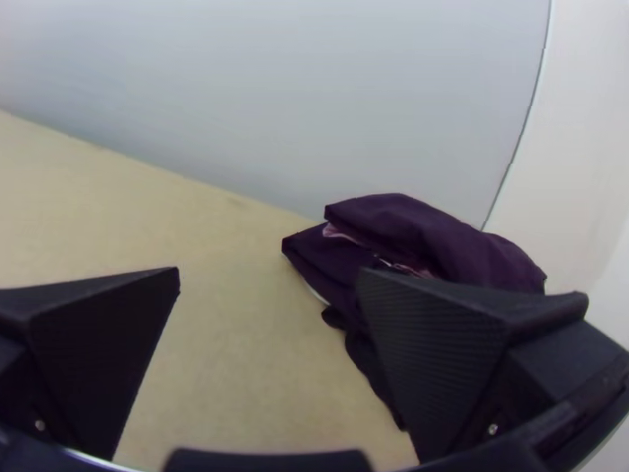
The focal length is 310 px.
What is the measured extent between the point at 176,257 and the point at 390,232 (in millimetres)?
228

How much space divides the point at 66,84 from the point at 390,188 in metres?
0.76

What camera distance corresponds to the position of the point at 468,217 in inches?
27.88

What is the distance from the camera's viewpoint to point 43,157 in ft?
1.14

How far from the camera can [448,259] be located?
263 mm

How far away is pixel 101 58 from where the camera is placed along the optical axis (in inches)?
17.45

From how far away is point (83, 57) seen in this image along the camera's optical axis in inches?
16.99

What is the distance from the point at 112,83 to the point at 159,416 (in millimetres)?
614

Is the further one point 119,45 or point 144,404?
point 119,45

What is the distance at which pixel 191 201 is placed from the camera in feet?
1.47

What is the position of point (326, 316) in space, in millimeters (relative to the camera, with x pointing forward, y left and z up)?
(328, -14, -87)

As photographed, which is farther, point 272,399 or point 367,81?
point 367,81

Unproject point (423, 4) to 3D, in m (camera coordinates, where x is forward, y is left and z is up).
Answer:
(0.480, -0.250, 0.462)

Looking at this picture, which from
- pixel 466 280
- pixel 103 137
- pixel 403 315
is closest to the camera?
pixel 403 315

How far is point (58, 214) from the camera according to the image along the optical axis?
0.27 meters

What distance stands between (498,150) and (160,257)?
29.21 inches

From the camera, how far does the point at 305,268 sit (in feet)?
1.16

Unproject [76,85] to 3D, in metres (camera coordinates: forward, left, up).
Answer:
(0.455, 0.502, 0.311)

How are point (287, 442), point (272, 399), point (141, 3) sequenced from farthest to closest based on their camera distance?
point (141, 3) > point (272, 399) > point (287, 442)

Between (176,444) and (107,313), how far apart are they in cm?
14.5

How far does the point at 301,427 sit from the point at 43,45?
84.8 centimetres

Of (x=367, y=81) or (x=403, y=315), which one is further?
(x=367, y=81)

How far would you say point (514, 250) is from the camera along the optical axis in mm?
292
